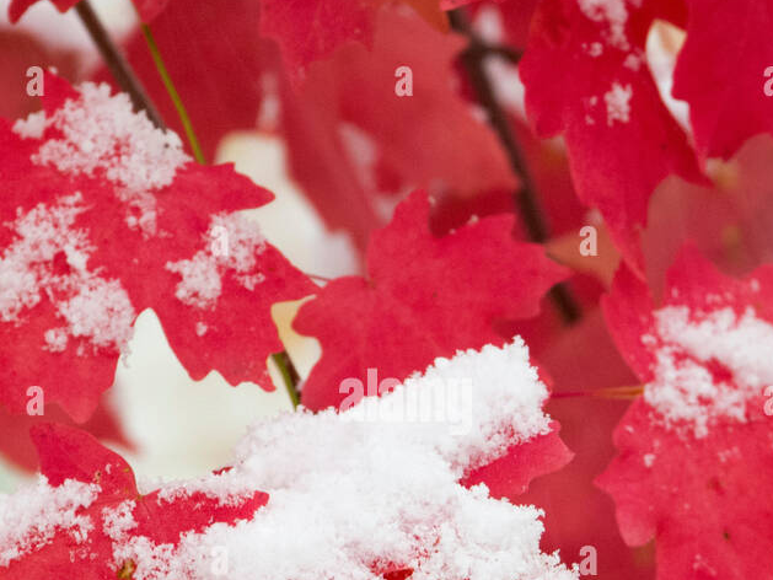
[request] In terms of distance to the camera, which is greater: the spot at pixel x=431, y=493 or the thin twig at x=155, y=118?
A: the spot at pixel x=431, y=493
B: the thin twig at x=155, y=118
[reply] B: the thin twig at x=155, y=118
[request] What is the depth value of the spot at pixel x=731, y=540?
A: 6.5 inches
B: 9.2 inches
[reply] A: 6.5 inches
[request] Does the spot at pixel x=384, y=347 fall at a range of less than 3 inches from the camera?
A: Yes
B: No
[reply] B: No
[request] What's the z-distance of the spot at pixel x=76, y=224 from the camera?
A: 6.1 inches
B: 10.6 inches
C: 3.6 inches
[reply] A: 6.1 inches
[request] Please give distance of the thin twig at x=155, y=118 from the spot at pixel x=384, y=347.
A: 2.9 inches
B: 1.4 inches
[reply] B: 1.4 inches
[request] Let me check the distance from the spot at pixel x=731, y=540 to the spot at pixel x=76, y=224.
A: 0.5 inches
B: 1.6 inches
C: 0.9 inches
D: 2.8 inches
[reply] D: 2.8 inches
